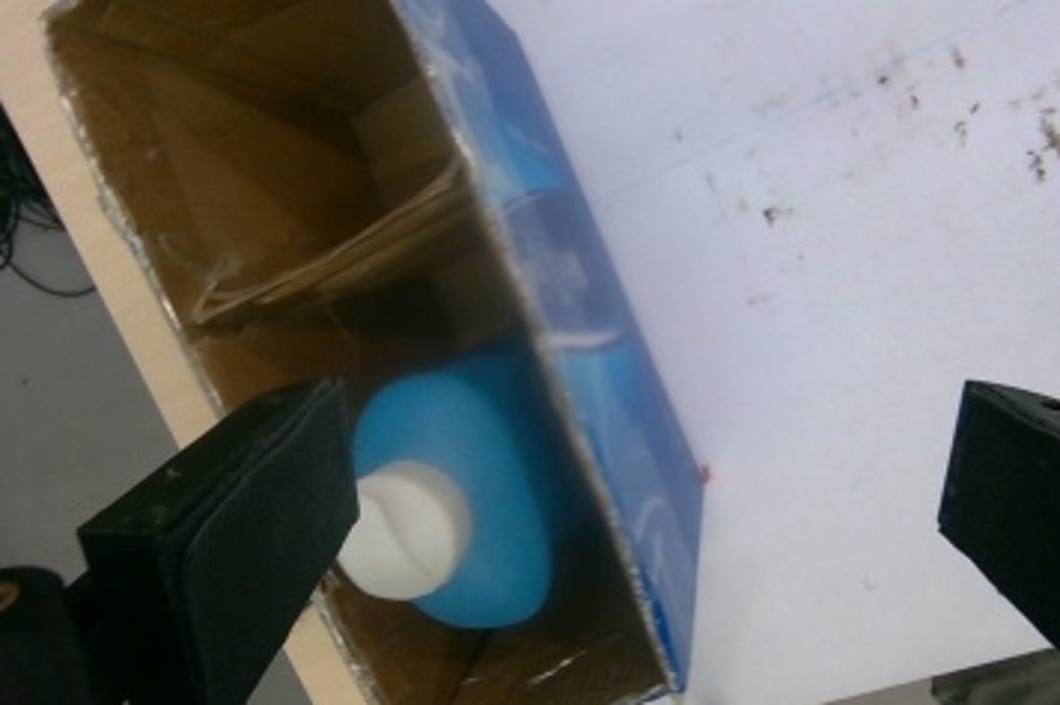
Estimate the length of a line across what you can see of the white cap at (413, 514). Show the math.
True size ≈ 3.3 cm
Edge pixels: (391, 600), (426, 465)
Size in pixels = √((426 − 391)² + (600 − 465)²) = 139 px
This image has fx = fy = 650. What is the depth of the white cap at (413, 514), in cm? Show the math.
Depth = focal length × true size ÷ size in pixels = 650 × 3.3 ÷ 139 = 15.4 cm
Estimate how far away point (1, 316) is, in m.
1.18
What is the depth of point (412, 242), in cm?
22.6
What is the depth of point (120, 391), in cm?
116.8
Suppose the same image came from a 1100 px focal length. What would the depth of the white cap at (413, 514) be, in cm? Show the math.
Depth = focal length × true size ÷ size in pixels = 1100 × 3.3 ÷ 139 = 26.1 cm
